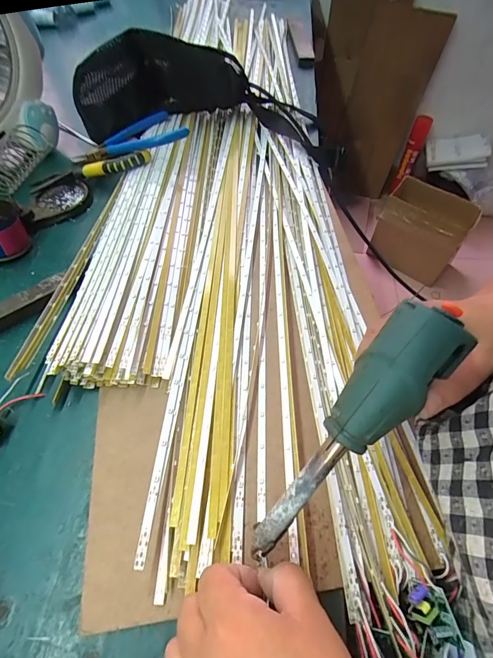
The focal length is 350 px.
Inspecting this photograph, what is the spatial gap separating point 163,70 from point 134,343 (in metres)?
0.394

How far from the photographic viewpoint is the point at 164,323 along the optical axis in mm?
330

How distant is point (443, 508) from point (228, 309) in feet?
0.721

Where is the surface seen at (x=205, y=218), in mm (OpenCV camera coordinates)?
(-47, -127, 406)

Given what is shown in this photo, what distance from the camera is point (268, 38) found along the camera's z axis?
24.51 inches

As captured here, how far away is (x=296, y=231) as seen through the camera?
0.388 meters

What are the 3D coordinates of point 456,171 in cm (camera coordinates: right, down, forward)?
(61.8, -46.3, 104.3)

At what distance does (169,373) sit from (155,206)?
8.37 inches

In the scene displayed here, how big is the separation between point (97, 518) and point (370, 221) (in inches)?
50.42

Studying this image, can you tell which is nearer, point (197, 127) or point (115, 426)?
point (115, 426)

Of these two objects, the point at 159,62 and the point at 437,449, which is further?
the point at 159,62

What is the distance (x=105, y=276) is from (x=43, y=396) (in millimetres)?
120

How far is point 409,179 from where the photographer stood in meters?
0.991

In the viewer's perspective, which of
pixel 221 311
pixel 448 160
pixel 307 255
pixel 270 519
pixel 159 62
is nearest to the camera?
pixel 270 519

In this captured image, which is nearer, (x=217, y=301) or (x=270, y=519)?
(x=270, y=519)

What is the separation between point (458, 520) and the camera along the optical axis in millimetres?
191

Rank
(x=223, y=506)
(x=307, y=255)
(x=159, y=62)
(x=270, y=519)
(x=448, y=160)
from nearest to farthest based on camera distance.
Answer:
(x=270, y=519) → (x=223, y=506) → (x=307, y=255) → (x=159, y=62) → (x=448, y=160)

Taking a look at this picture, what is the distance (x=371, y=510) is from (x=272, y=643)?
116 millimetres

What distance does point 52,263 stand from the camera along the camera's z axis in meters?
0.383

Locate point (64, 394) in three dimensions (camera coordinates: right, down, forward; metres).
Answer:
(-0.153, 0.055, 0.297)

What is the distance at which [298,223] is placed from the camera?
1.287 ft

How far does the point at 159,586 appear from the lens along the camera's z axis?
0.222 m

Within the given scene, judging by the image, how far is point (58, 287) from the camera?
33.8cm
